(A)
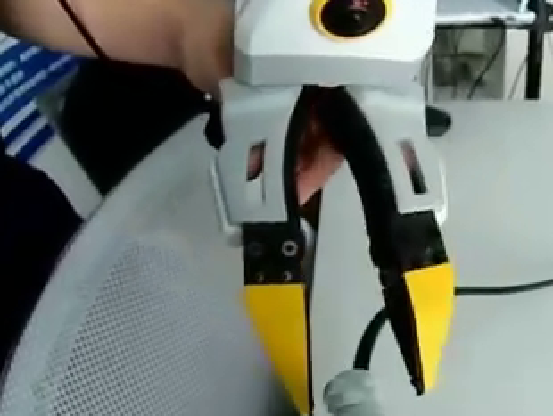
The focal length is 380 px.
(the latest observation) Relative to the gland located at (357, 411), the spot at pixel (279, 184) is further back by three centimetres.
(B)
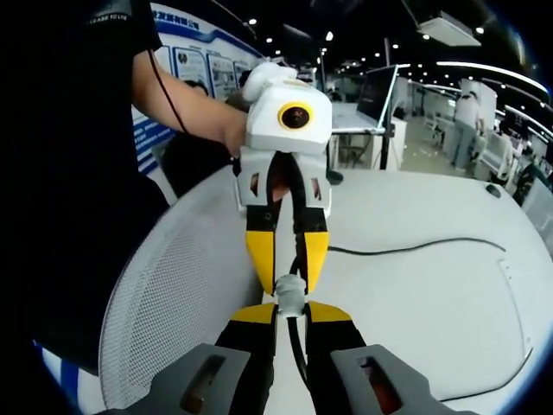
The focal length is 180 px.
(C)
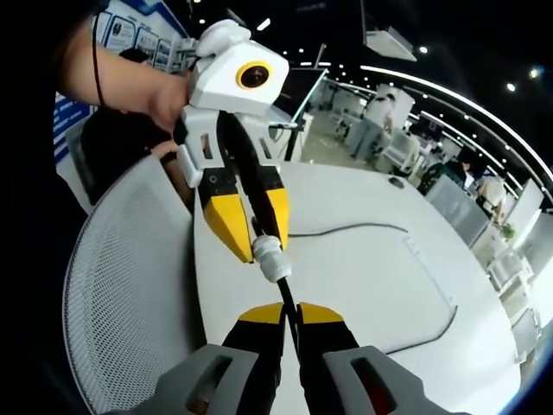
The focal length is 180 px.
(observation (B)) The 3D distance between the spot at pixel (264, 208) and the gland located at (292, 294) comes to seven centimetres.
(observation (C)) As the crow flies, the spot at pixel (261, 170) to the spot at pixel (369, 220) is forty-eight centimetres.
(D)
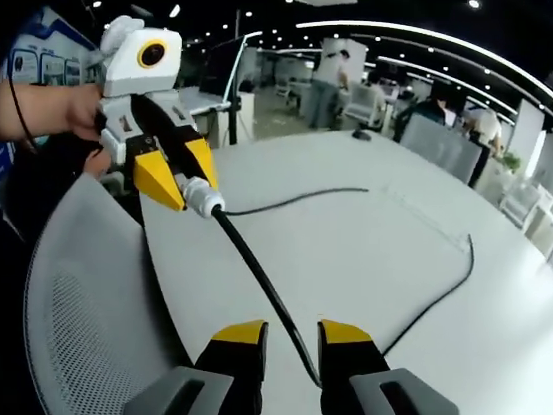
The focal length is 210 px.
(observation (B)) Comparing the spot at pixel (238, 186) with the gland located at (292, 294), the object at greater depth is the spot at pixel (238, 186).
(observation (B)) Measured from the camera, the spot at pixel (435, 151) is two hundred seventy-eight centimetres away.
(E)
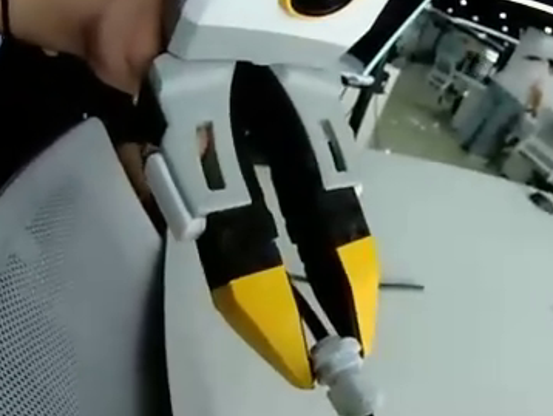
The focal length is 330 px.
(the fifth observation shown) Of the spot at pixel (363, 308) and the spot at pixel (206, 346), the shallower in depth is the spot at pixel (363, 308).
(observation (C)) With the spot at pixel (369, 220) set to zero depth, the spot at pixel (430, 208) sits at twenty-seven centimetres.
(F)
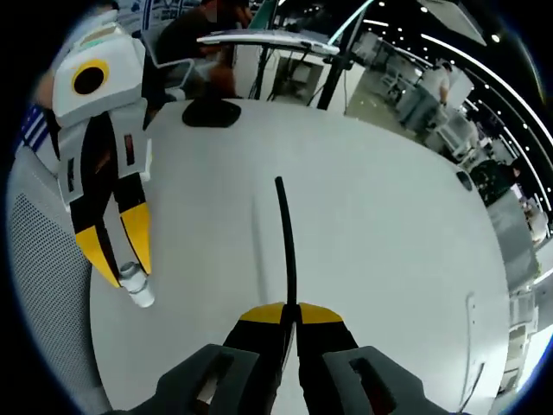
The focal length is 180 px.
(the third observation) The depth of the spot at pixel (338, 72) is four hundred twenty-one centimetres.
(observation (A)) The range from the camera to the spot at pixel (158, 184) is twenty-eight centimetres.
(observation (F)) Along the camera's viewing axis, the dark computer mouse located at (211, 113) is twenty-three centimetres out.
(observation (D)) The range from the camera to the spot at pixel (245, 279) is thirty centimetres.
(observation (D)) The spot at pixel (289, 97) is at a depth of four hundred forty-two centimetres.
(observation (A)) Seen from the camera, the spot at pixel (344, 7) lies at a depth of eleven centimetres.
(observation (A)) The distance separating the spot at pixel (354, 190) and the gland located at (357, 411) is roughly thirty-four centimetres.
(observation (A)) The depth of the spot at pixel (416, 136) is fifteen centimetres.
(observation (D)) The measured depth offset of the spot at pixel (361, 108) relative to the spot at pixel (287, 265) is two hundred thirty-four centimetres.
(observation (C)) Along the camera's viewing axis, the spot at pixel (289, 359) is twenty centimetres out.
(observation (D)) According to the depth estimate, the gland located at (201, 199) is thirteen centimetres from the camera.
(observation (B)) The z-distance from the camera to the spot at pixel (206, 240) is twenty-seven centimetres.
